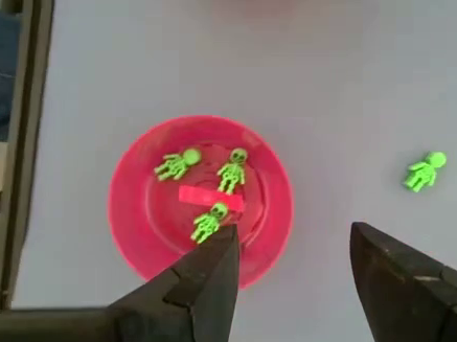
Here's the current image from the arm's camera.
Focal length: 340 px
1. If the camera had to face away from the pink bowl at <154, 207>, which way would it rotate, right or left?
right
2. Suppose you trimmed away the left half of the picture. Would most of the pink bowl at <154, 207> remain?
no
